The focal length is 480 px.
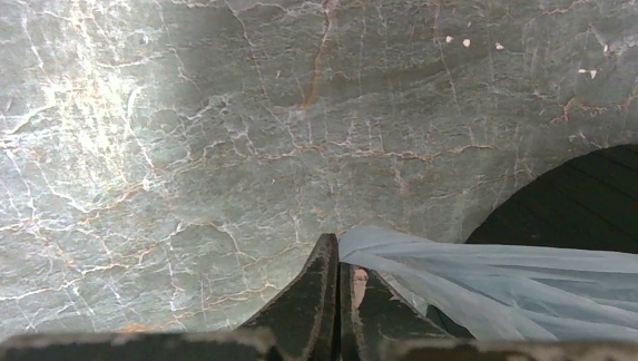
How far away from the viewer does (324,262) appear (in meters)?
0.115

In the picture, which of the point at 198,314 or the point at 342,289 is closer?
the point at 342,289

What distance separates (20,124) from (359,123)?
0.107 meters

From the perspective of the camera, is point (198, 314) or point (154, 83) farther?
point (198, 314)

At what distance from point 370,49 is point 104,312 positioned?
13.7 cm

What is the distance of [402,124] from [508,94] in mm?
44

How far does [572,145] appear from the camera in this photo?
201mm

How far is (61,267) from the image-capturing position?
0.565 ft

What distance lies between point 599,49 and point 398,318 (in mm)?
159

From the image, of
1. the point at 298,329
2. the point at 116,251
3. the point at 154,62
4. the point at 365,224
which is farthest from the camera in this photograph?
the point at 365,224

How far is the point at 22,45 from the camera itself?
13.9 cm

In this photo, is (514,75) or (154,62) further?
(514,75)

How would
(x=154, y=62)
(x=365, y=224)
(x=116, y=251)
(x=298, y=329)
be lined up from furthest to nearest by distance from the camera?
(x=365, y=224), (x=116, y=251), (x=154, y=62), (x=298, y=329)

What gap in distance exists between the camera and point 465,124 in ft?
0.605

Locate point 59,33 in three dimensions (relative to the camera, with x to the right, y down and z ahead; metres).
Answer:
(-0.073, -0.042, 0.140)

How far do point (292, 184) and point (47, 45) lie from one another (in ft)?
0.286

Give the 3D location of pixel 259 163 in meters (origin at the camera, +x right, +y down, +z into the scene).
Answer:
(-0.021, -0.006, 0.172)

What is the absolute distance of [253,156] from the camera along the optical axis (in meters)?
0.170

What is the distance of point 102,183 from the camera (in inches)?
6.39

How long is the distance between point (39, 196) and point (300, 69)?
9.4 cm

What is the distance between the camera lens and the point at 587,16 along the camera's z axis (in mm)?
175

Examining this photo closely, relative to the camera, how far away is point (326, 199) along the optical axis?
7.28 inches

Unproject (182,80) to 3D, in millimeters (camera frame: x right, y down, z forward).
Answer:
(-43, -31, 153)
